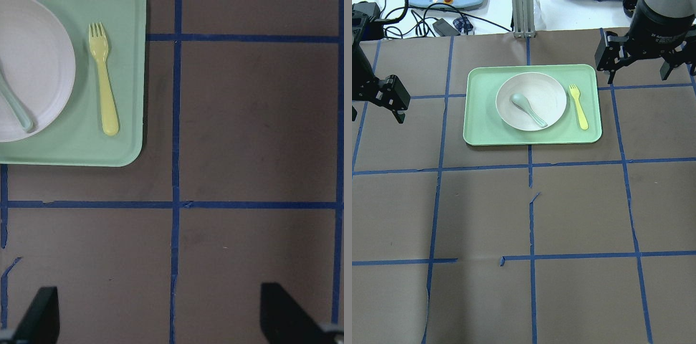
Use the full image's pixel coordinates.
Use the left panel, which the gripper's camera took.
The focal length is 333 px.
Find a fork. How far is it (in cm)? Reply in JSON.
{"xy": [105, 90], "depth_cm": 46.2}
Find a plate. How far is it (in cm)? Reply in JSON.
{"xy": [34, 43], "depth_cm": 46.5}
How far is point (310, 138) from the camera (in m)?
0.48
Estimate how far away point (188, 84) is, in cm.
47.2
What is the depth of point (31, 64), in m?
0.47
